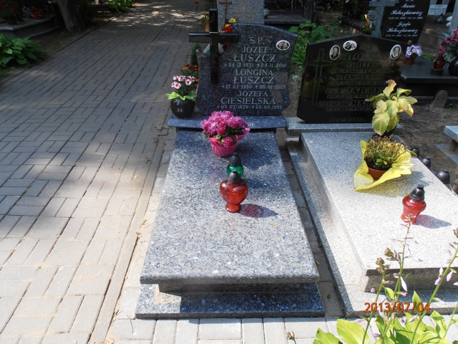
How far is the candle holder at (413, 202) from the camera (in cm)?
173.8
